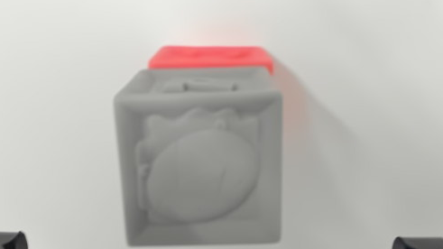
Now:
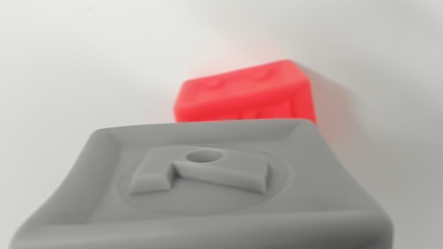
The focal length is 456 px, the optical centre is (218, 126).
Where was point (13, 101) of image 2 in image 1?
[0, 29]
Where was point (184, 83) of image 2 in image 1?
[163, 47]
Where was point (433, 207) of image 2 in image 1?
[358, 207]
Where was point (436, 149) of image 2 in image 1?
[371, 155]
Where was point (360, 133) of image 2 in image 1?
[309, 128]
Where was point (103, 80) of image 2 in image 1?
[88, 29]
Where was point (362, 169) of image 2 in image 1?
[304, 160]
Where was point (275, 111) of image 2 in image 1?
hidden
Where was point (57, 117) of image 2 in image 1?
[38, 54]
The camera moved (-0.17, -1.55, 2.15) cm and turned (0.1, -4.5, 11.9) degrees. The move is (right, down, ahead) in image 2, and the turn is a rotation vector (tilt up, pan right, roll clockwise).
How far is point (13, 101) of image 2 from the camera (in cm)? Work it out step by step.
In image 1: (0, 29)
Lens distortion: small
With the camera's turn undone = (0, 29) rotated by (-0.1, 4.5, -11.9) degrees = (28, 75)
Disparity in y = 75 − 101 = -26 px
Pixels from centre = 75 − 126 = -51 px
Depth = (focal length × move down − pixels from centre × move ahead) ÷ disparity = (456 × (-1.55) − (-51) × 2.15) ÷ (-26) = (-706.8 − (-109.65)) ÷ (-26) = -597.15 ÷ (-26) = 23.0 cm
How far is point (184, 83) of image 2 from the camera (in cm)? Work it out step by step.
In image 1: (163, 47)
Lens distortion: small
With the camera's turn undone = (163, 47) rotated by (-0.1, 4.5, -11.9) degrees = (184, 58)
Disparity in y = 58 − 83 = -25 px
Pixels from centre = 58 − 126 = -68 px
Depth = (focal length × move down − pixels from centre × move ahead) ÷ disparity = (456 × (-1.55) − (-68) × 2.15) ÷ (-25) = (-706.8 − (-146.2)) ÷ (-25) = -560.6 ÷ (-25) = 22.4 cm
